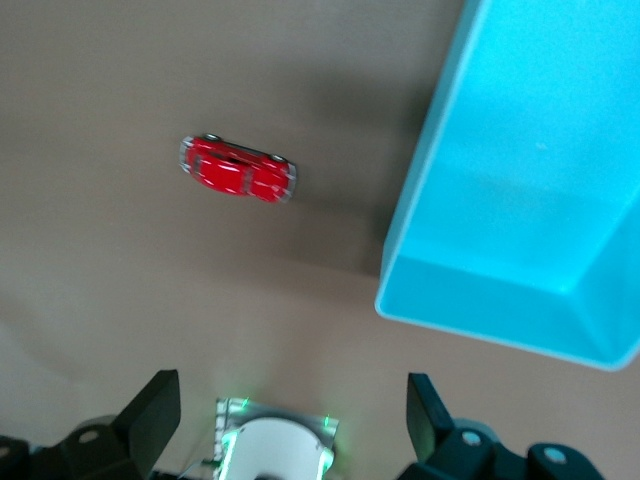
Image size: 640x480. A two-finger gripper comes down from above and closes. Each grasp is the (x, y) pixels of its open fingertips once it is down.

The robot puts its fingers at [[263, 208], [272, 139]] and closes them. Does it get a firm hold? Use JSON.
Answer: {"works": true}

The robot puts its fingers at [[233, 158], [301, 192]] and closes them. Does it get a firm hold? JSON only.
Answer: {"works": false, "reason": "finger_hits_object"}

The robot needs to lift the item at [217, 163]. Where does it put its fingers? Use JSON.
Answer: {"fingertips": [[233, 198], [238, 132]]}

